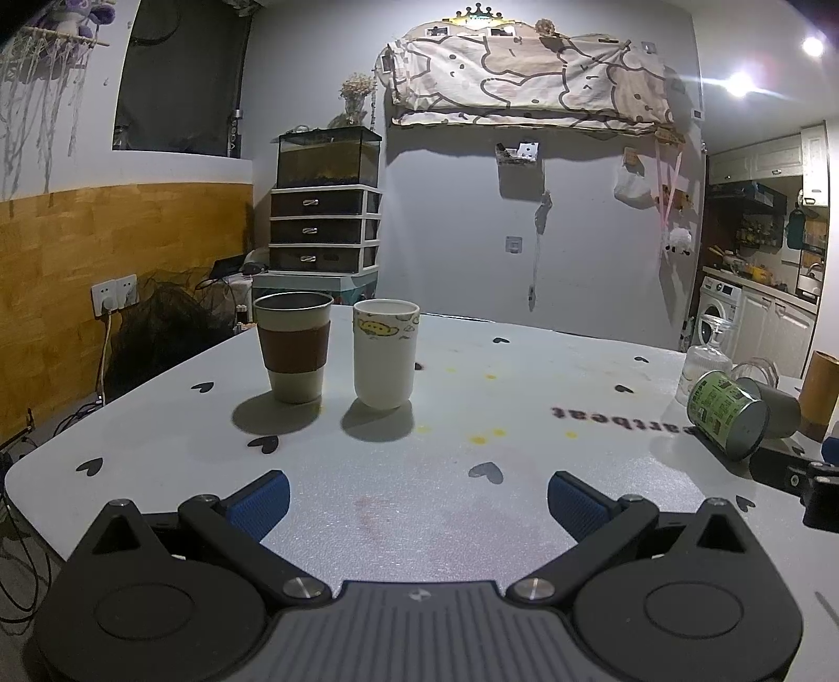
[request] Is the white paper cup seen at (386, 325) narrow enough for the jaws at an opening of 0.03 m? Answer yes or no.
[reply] No.
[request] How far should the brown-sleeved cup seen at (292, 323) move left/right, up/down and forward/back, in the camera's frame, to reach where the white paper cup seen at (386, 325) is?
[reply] Right by 0.085 m; down by 0.004 m; back by 0.004 m.
